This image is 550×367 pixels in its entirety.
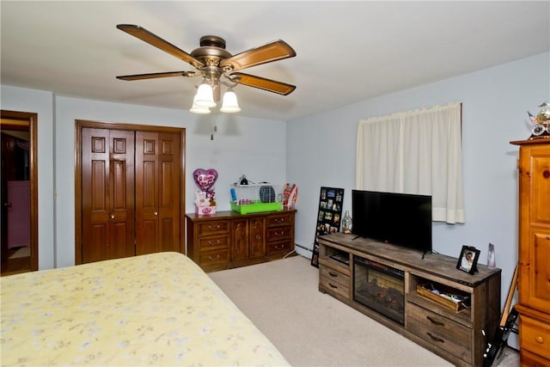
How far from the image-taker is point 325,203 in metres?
4.33

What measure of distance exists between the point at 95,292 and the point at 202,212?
8.24 feet

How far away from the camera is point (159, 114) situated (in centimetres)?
417

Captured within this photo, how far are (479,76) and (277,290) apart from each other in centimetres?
308

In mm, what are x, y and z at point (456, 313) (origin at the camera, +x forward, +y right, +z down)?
(2143, 1393, 995)

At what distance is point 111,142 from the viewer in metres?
3.93

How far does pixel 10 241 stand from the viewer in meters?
4.90

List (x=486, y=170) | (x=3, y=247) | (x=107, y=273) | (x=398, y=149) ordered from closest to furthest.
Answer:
1. (x=107, y=273)
2. (x=486, y=170)
3. (x=398, y=149)
4. (x=3, y=247)

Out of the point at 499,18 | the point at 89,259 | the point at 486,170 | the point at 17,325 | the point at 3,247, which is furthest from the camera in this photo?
the point at 3,247

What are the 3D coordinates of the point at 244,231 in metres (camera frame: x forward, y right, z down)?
(4.33, -0.47, 0.75)

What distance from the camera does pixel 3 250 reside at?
4629 millimetres

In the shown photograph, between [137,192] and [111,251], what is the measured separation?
0.89m

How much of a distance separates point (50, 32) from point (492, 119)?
352cm

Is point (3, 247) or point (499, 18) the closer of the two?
point (499, 18)

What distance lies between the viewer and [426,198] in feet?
8.62

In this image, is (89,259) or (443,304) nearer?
(443,304)

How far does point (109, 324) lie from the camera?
141 cm

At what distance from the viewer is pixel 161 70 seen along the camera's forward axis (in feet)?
8.55

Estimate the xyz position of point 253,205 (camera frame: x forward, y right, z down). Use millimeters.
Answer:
(4477, -351, 358)

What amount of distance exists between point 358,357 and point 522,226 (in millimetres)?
1534

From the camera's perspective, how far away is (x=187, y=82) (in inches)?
116

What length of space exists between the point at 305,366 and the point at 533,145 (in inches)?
87.6

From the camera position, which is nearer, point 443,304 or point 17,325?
point 17,325
